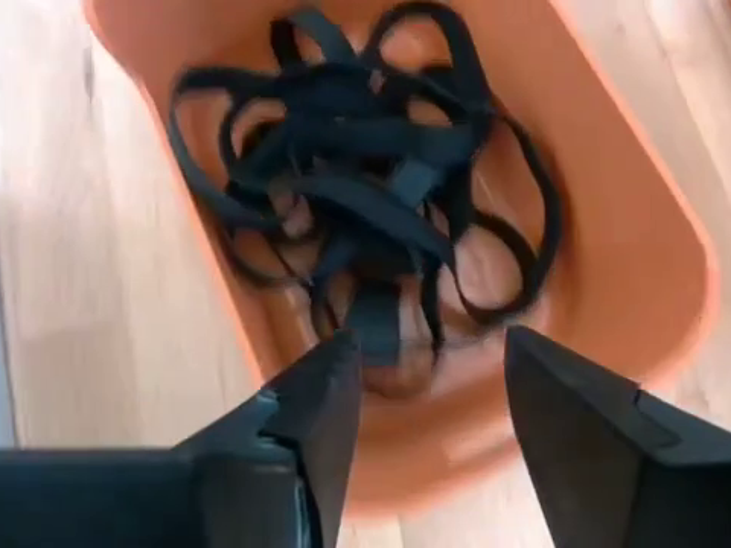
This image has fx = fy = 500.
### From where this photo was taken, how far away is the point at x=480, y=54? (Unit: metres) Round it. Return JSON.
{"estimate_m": 0.21}

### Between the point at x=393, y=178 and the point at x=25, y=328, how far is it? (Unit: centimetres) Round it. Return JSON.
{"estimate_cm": 17}

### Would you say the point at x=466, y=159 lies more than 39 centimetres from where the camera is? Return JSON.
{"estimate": false}

